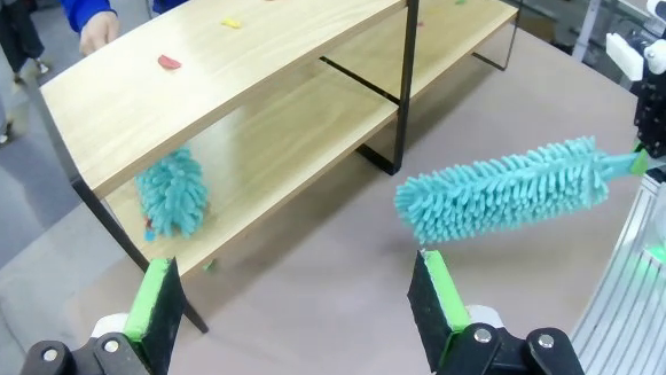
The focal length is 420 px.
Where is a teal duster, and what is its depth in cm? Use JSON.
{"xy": [171, 194], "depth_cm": 45.3}
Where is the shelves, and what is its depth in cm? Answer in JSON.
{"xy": [277, 24], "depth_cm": 43.1}
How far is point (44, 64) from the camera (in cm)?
245.5
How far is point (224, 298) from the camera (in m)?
0.590
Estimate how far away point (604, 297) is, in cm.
50.7
